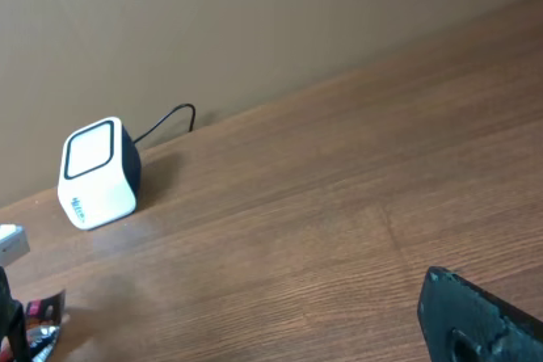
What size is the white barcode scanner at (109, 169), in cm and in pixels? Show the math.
Actual span ≈ 10.4 cm
Edges: (58, 189), (138, 158)
Apparent span = √((138 − 58)² + (189 − 158)²) = 86 px
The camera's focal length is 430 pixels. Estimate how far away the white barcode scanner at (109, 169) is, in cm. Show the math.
Distance from the camera = focal length × actual span ÷ apparent span = 430 × 10.4 ÷ 86 = 52.0 cm
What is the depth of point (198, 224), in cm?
43.8
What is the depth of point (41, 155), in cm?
70.0
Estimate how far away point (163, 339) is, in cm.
32.9
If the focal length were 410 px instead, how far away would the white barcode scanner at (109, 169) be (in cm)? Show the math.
Distance from the camera = focal length × actual span ÷ apparent span = 410 × 10.4 ÷ 86 = 49.6 cm
